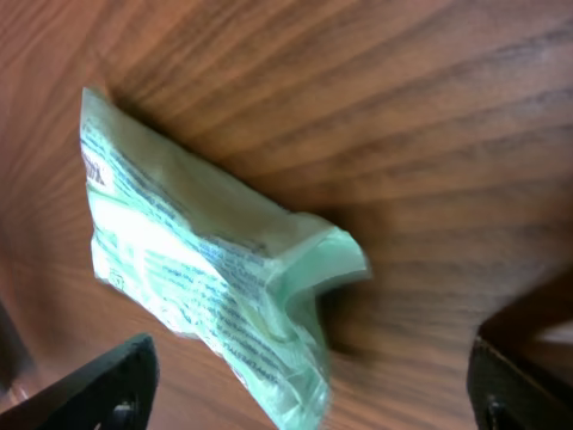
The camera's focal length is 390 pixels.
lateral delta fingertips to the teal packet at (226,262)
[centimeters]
It's 2.3 centimeters left.
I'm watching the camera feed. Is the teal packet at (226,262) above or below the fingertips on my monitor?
The teal packet at (226,262) appears above the fingertips in the camera image.
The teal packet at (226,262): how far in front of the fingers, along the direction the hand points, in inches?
Close to 0.7 inches.
